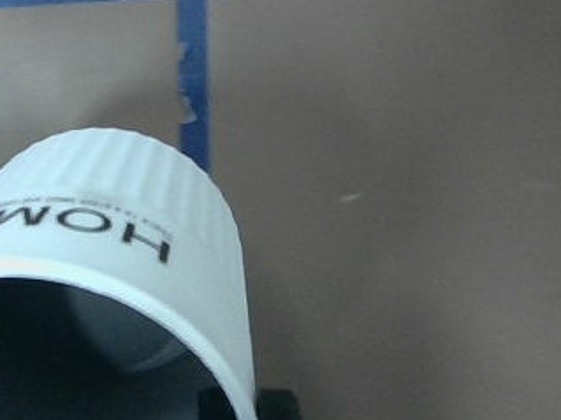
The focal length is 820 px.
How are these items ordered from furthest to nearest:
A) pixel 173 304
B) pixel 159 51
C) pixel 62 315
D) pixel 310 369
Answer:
pixel 310 369 → pixel 159 51 → pixel 62 315 → pixel 173 304

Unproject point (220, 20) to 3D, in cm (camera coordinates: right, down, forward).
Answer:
(-1.9, -6.1, 25.8)

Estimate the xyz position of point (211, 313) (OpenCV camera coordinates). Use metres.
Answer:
(-0.012, 0.018, 0.144)

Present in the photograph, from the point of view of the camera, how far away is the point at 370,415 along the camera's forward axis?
0.961ft

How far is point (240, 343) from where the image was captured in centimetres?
15.2

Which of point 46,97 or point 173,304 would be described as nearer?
point 173,304

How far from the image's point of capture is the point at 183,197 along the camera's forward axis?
0.184m

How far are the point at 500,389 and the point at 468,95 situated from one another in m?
0.101

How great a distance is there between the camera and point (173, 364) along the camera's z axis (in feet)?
0.771

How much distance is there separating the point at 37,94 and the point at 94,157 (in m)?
0.092

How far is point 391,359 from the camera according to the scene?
28.8 centimetres

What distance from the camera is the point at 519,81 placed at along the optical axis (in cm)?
26.7

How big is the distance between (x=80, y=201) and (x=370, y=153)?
135 mm

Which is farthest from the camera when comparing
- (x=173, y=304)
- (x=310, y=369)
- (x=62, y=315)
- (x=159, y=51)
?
(x=310, y=369)

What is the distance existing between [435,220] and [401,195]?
0.014 m

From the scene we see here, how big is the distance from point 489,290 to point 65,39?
163mm

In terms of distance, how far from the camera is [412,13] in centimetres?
26.0

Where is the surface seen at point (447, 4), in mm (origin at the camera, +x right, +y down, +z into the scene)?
(52, -65, 260)

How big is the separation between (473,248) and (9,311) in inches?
5.91

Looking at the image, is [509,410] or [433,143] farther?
[509,410]

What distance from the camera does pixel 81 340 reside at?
0.779 feet

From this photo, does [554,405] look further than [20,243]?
Yes

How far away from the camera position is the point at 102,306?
0.237 metres
